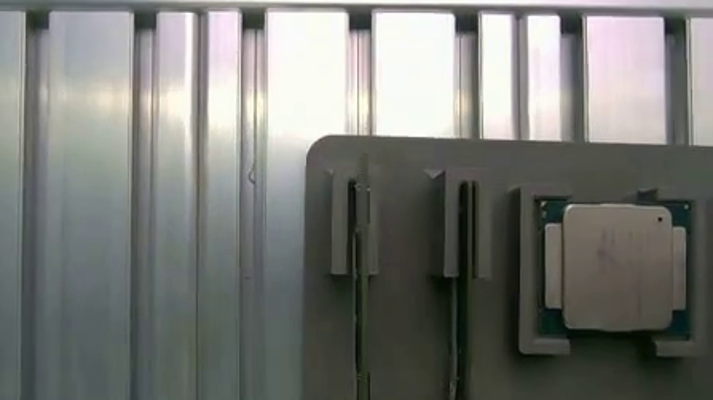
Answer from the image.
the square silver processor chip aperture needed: 3.8cm
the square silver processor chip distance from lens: 20.9cm
